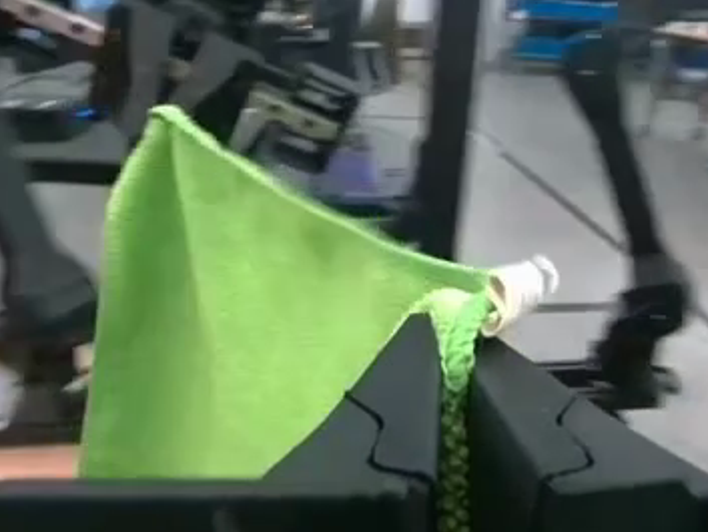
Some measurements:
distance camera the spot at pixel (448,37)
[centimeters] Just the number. 53.0
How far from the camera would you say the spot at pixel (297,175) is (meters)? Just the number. 0.366
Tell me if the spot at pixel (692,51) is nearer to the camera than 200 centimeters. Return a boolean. false
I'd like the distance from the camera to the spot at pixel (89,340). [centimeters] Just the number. 61.7
